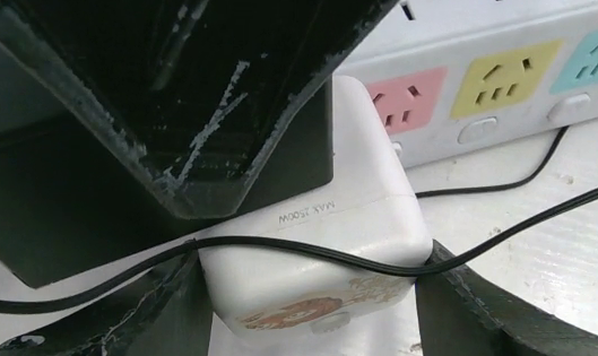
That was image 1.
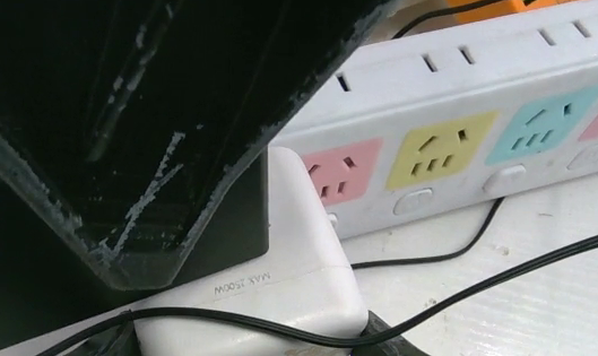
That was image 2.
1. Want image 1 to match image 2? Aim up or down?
Up
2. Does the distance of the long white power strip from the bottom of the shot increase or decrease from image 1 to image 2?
Decrease
